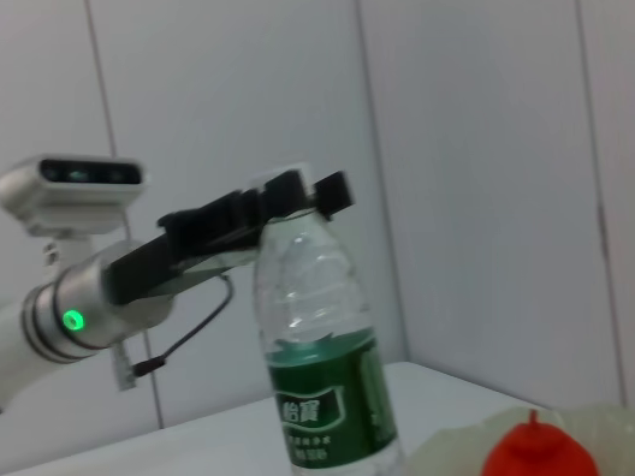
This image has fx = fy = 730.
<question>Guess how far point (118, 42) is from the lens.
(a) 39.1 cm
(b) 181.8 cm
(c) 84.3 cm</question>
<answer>(c) 84.3 cm</answer>
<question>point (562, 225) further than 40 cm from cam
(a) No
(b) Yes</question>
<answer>(b) Yes</answer>
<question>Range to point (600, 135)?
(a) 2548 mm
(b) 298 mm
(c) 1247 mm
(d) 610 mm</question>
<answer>(d) 610 mm</answer>
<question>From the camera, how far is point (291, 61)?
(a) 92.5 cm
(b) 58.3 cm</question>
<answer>(a) 92.5 cm</answer>
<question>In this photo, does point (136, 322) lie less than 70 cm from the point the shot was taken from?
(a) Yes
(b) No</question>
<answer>(a) Yes</answer>
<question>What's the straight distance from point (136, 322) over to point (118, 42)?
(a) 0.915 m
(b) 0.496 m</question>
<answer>(b) 0.496 m</answer>
